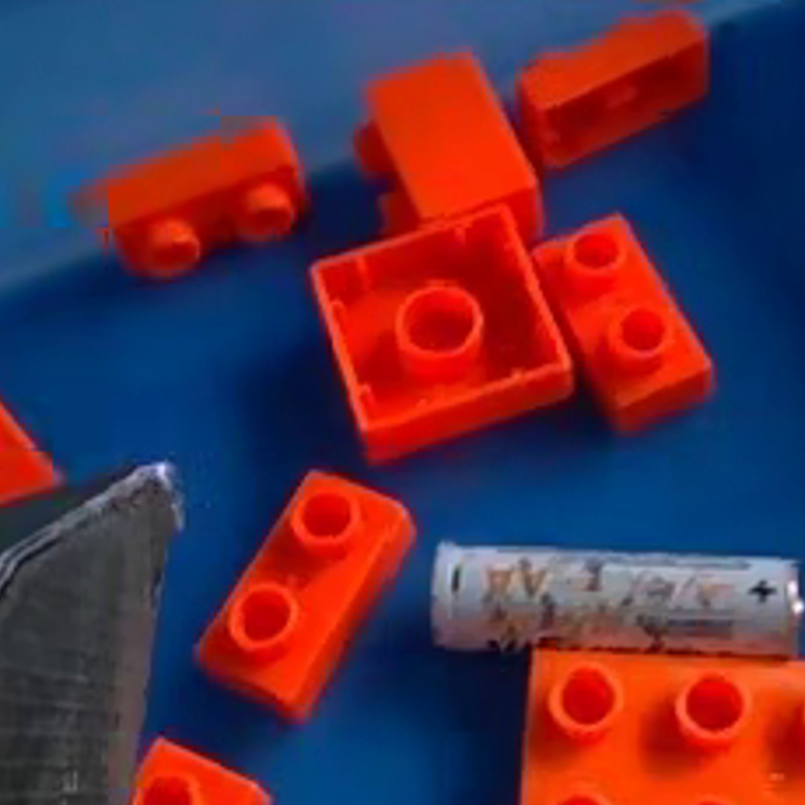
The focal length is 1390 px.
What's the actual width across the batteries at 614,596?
About 1.2 centimeters across.
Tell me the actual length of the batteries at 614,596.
Best guess, 4.7 centimeters.
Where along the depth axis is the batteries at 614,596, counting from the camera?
17.6 centimeters from the camera.
